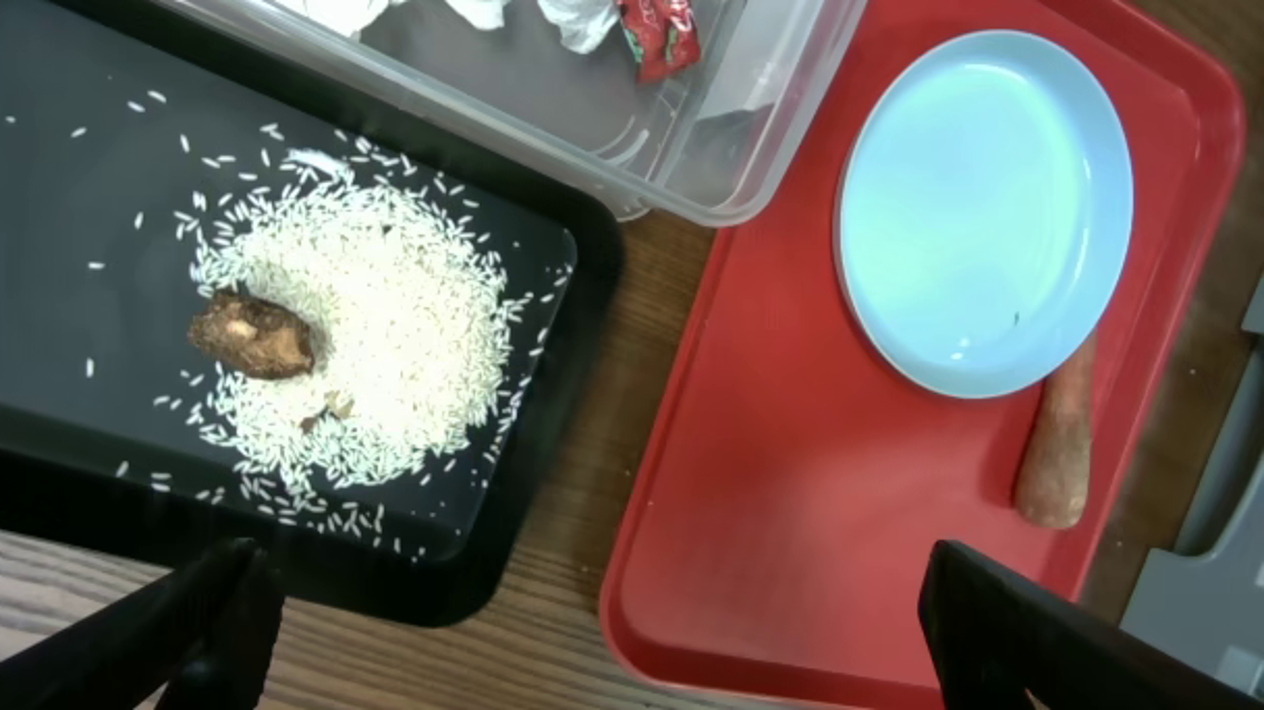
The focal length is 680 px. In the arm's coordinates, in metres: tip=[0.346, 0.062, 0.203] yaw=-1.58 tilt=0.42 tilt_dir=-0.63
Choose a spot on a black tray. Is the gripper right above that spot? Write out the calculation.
Black tray: pixel (44, 192)
Where the gripper would land: (478, 361)
Error right in the image ~ -0.159 m
Error up in the image ~ 0.069 m
Image right, in the arm's axes = (cos(yaw), sin(yaw)) = (cos(-1.58), sin(-1.58)) = (-0.009, -1.000)
Image up, in the arm's axes = (-sin(yaw), cos(yaw)) = (1.000, -0.009)
Move = error right * image right + error up * image up = -0.159 * (-0.009, -1.000) + 0.069 * (1.000, -0.009) = (0.070, 0.158) m
Goal = tip + move = (0.346, 0.062) + (0.070, 0.158) = (0.416, 0.220) m
Length of the move = sqrt(0.070**2 + 0.158**2) = 0.173 m
Lined up (within 0.02 m)? 0.173 >= 0.02, so no
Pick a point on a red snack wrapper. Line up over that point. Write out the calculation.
Red snack wrapper: pixel (644, 3)
Where the gripper would land: (478, 361)
Error right in the image ~ 0.062 m
Error up in the image ~ 0.144 m
Image right, in the arm's axes = (cos(yaw), sin(yaw)) = (cos(-1.58), sin(-1.58)) = (-0.009, -1.000)
Image up, in the arm's axes = (-sin(yaw), cos(yaw)) = (1.000, -0.009)
Move = error right * image right + error up * image up = 0.062 * (-0.009, -1.000) + 0.144 * (1.000, -0.009) = (0.143, -0.063) m
Goal = tip + move = (0.346, 0.062) + (0.143, -0.063) = (0.489, -0.001) m
Length of the move = sqrt(0.143**2 + (-0.063)**2) = 0.156 m
Lined up already (within 0.02 m)? 0.156 >= 0.02, so no
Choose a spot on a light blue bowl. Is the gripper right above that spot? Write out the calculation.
Light blue bowl: pixel (988, 187)
Where the gripper would land: (478, 361)
Error right in the image ~ 0.270 m
Error up in the image ~ 0.084 m
Image right, in the arm's axes = (cos(yaw), sin(yaw)) = (cos(-1.58), sin(-1.58)) = (-0.009, -1.000)
Image up, in the arm's axes = (-sin(yaw), cos(yaw)) = (1.000, -0.009)
Move = error right * image right + error up * image up = 0.270 * (-0.009, -1.000) + 0.084 * (1.000, -0.009) = (0.082, -0.271) m
Goal = tip + move = (0.346, 0.062) + (0.082, -0.271) = (0.428, -0.209) m
Length of the move = sqrt(0.082**2 + (-0.271)**2) = 0.283 m
Lined up (within 0.02 m)? 0.283 >= 0.02, so no
